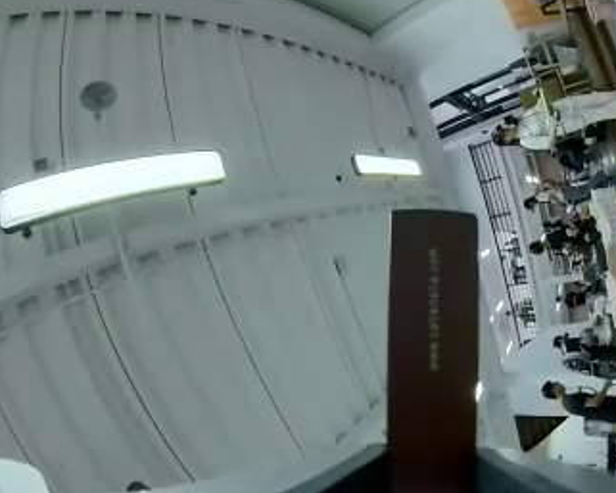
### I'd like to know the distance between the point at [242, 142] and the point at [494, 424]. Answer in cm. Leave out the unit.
463.3

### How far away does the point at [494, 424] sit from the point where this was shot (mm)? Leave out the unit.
3105

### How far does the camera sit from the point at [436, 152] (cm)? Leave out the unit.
374.2

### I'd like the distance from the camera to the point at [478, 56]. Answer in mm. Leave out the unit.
3233

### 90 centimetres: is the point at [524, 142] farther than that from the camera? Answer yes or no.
yes

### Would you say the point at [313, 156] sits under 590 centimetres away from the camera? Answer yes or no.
yes

